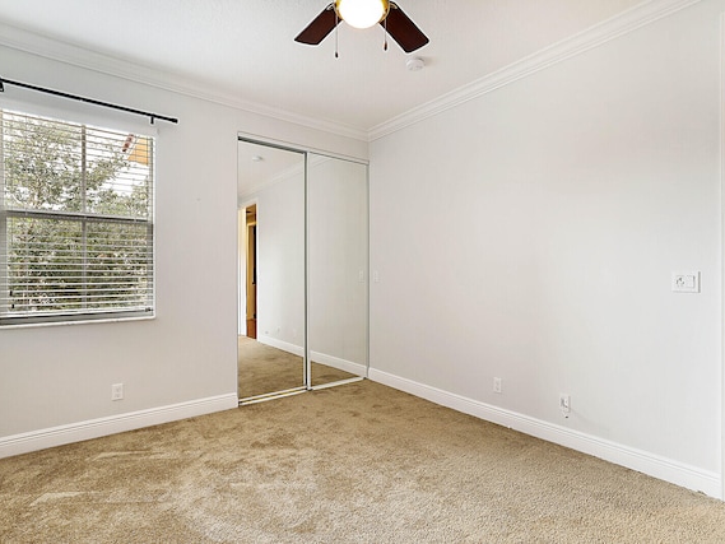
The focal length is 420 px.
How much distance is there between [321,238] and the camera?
4.31m

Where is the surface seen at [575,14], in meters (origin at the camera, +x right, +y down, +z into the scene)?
(1.25, -1.52, 2.43)

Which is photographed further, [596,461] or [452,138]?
[452,138]

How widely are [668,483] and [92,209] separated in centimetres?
401

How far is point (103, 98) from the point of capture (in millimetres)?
3064

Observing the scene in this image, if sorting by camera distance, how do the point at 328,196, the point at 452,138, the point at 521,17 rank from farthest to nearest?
the point at 328,196
the point at 452,138
the point at 521,17

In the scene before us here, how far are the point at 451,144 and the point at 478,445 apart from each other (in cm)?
242

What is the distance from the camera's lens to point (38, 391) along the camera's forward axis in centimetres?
283

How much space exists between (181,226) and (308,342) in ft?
5.34

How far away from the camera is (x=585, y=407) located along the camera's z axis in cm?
268

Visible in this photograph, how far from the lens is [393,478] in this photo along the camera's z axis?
2.39 metres

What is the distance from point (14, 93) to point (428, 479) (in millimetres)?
3496

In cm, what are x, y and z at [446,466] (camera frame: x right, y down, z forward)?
(51, 118, 252)

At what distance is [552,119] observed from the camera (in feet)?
9.39

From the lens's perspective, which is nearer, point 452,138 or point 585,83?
point 585,83

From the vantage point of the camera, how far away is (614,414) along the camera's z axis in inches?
100.0

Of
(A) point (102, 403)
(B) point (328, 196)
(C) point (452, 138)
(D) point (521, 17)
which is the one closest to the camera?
(D) point (521, 17)

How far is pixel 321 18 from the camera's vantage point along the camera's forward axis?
1961mm

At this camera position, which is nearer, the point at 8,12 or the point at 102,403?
the point at 8,12

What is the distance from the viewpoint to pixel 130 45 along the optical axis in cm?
285

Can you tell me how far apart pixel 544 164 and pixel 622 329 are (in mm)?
1213

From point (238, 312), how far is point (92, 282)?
112 cm

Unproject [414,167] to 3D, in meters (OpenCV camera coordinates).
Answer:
(0.50, -1.00, 4.01)
